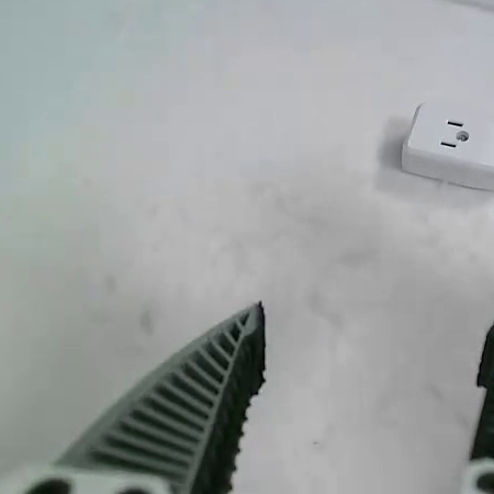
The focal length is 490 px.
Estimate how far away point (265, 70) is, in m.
0.292
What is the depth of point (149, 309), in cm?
23.5
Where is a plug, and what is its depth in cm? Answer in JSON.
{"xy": [455, 147], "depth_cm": 22.6}
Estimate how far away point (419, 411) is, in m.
0.199
